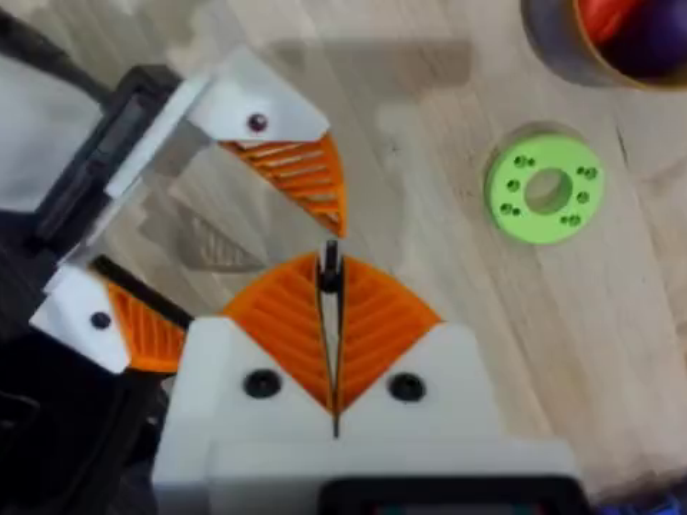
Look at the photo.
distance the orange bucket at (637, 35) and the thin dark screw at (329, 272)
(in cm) 28.3 centimeters
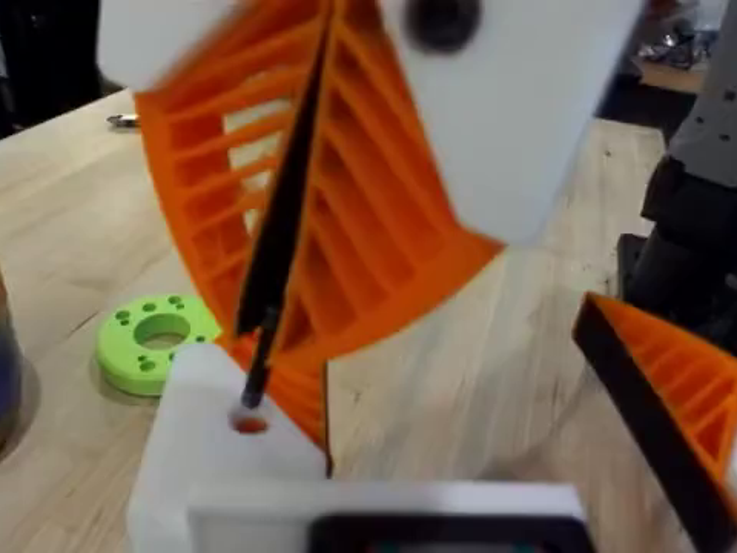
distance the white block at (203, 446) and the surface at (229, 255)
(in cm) 4.8 centimeters
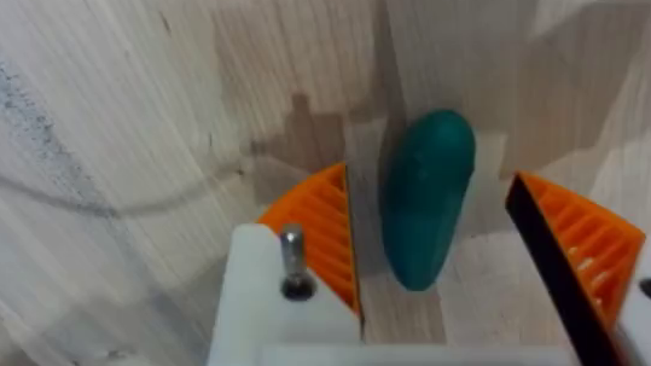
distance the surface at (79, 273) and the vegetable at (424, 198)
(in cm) 16.9 centimeters
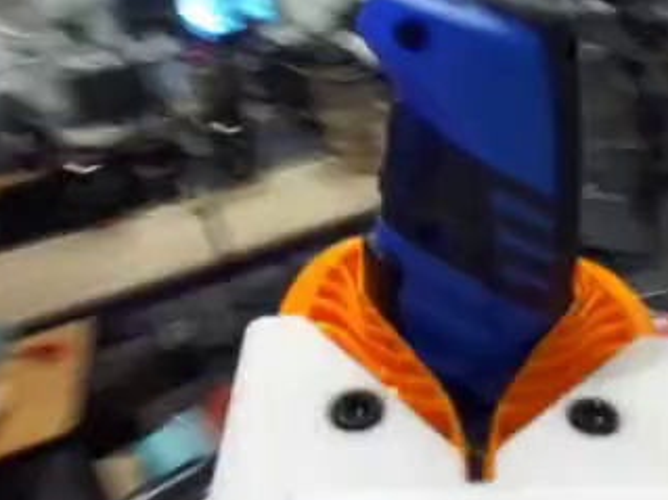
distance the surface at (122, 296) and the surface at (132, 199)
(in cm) 97.0 centimeters
